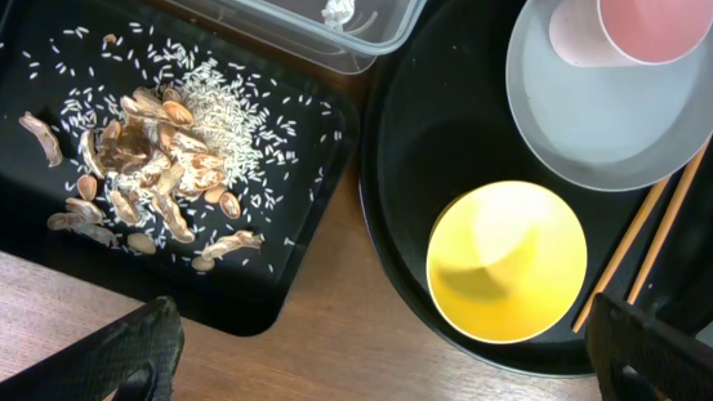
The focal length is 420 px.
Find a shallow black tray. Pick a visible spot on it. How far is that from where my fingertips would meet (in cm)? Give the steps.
Where the fingertips would meet: pixel (384, 318), depth ≈ 9.5 cm
Shallow black tray: pixel (230, 298), depth ≈ 32.4 cm
Forward = object depth - fingertip depth = 32.4 - 9.5 = 22.9 cm
Right of the fingertips ≈ -12.2 cm
Down from the fingertips ≈ 6.6 cm
Total distance = √(forward² + right² + down²) = √(22.9² + (-12.2)² + 6.6²) = 26.8 cm
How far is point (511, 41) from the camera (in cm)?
31.4
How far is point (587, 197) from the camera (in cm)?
35.2
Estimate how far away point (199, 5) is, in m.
0.293
